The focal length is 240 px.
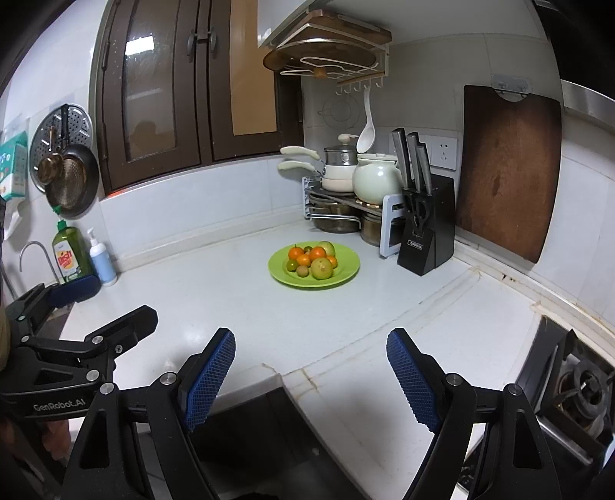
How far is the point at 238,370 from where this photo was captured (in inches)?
12.76

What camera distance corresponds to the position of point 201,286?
527 millimetres

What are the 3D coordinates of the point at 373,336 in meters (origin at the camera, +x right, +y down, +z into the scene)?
(0.105, 0.122, 0.376)

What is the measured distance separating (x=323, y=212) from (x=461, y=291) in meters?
0.47

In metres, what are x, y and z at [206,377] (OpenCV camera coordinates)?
(-0.042, 0.045, 0.081)

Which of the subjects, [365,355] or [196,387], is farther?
[365,355]

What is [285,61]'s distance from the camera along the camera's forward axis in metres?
0.47

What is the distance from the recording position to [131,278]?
56.7 centimetres

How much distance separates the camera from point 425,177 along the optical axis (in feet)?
1.33

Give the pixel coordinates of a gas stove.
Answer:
(577, 385)

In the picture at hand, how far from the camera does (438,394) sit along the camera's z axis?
0.07m

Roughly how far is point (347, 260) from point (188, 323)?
15.48 inches

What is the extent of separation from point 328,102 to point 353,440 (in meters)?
0.92

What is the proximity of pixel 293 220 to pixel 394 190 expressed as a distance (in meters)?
0.43

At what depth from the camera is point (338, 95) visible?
0.67 meters

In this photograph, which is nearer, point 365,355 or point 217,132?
point 365,355

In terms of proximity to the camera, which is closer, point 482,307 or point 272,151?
point 482,307

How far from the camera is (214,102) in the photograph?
61.7 cm
